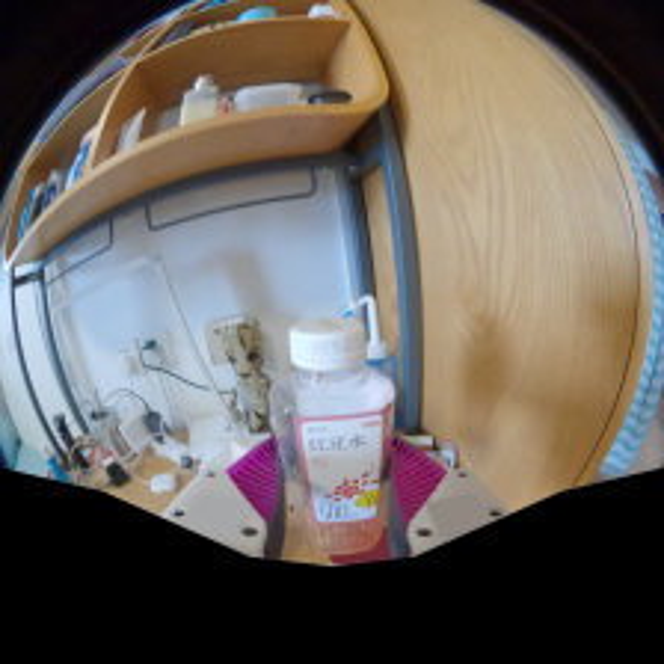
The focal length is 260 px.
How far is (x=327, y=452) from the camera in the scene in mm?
103

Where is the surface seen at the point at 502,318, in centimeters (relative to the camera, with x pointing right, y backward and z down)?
(16.9, -21.9, -1.3)

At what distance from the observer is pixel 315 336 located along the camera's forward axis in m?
0.10

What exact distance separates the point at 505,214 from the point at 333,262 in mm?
382

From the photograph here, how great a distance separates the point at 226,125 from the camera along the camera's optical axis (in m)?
0.20

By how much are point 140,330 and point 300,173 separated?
0.48 m

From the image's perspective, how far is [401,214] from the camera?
319 millimetres

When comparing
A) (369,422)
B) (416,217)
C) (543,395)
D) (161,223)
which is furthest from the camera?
(161,223)

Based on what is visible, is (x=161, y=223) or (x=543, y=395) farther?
(x=161, y=223)

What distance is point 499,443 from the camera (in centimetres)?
23.5

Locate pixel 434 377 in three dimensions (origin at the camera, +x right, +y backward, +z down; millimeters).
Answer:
(152, -365, 70)

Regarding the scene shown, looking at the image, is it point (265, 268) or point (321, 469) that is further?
point (265, 268)

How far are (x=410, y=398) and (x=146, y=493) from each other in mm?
517

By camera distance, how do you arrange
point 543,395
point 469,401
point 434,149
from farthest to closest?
point 469,401, point 434,149, point 543,395

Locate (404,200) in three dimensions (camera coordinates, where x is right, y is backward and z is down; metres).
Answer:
(0.098, -0.314, -0.180)

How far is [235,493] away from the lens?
8.2 centimetres

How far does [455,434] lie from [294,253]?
0.44 meters

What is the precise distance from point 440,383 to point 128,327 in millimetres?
621

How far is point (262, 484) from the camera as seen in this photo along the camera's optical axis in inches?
3.61

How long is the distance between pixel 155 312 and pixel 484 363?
58.5 centimetres

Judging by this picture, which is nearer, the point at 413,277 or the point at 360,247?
the point at 413,277

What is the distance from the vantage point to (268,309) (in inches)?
20.36

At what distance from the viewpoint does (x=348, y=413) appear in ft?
0.33
